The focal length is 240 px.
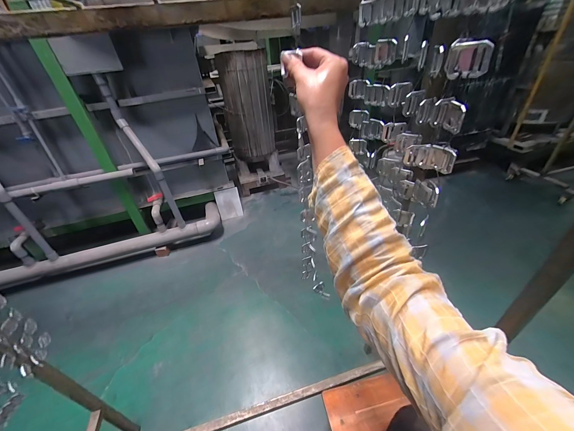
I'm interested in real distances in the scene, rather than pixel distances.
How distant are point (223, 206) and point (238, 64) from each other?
122.9cm

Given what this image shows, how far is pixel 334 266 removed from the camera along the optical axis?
319 millimetres

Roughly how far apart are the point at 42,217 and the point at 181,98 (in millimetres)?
1393

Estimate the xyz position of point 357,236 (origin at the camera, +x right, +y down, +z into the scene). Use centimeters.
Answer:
(8.5, 2.5, 29.5)

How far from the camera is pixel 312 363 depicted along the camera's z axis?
4.279ft

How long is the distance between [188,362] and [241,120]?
1993 millimetres

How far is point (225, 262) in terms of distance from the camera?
193.7 centimetres

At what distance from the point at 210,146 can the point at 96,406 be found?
1.723m

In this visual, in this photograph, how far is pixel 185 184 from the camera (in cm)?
209.0

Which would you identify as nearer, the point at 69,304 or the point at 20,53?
the point at 20,53

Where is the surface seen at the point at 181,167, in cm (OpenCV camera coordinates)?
(-86.8, -39.7, 200.4)

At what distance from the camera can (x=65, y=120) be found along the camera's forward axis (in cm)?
166.6

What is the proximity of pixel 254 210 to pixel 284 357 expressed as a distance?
4.940 feet

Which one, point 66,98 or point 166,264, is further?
point 166,264

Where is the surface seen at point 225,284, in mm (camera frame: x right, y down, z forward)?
(-447, 497, 1764)

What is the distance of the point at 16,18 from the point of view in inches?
13.02

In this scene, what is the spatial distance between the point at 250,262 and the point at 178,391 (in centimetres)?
89.4

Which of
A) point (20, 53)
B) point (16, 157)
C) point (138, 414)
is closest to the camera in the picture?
point (138, 414)

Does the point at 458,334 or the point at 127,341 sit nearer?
the point at 458,334

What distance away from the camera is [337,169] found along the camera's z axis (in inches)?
11.83

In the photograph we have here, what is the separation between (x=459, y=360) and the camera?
0.614ft

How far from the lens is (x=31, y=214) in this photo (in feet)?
5.952

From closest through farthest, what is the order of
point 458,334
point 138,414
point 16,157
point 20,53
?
point 458,334 → point 138,414 → point 20,53 → point 16,157
